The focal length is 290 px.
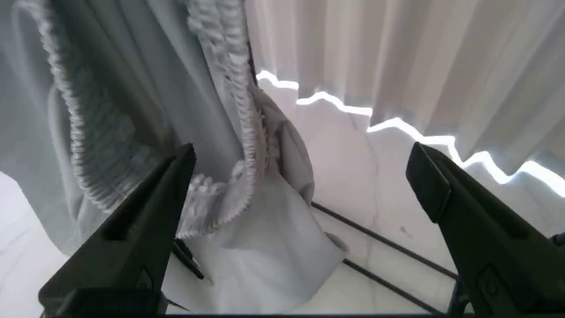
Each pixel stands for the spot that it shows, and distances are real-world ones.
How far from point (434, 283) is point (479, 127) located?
61.7 centimetres

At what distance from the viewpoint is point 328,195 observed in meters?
1.20

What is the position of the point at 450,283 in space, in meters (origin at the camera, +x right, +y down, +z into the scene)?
(0.574, 0.422, 0.957)

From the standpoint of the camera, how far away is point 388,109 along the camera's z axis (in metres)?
1.30

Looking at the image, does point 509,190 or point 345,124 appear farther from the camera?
point 345,124

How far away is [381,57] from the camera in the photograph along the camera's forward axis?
3.789 ft

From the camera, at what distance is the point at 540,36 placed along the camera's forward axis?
816 millimetres

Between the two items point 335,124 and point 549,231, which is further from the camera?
point 335,124

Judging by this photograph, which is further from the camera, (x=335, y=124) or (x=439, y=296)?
(x=335, y=124)

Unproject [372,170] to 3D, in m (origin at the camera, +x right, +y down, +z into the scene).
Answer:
(0.399, 0.045, 1.246)

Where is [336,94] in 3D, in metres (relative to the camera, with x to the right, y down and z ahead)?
(0.278, -0.332, 1.439)

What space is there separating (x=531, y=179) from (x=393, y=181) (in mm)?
541

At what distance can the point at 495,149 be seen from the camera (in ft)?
3.75

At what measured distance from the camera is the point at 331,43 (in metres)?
1.25

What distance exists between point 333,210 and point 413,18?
0.77 m

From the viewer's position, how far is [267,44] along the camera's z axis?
4.862ft

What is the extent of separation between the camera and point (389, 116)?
1329mm

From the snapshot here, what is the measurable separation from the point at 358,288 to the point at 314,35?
1.03 metres

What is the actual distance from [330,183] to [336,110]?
0.42 metres

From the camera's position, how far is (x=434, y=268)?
98.9cm

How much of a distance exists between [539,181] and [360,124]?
746mm
